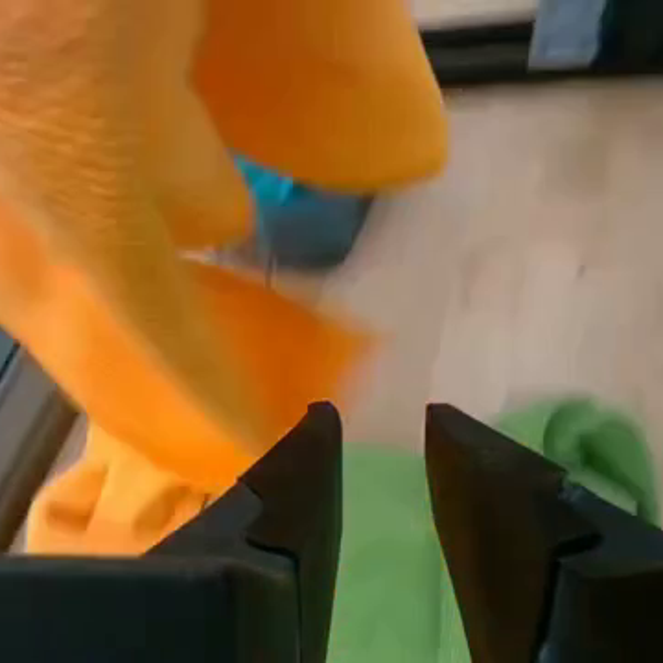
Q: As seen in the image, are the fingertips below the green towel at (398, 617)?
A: no
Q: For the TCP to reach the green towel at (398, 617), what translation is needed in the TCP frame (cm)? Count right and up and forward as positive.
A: +2.2, -15.8, +11.6
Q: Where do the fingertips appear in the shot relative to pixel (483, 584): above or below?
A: above
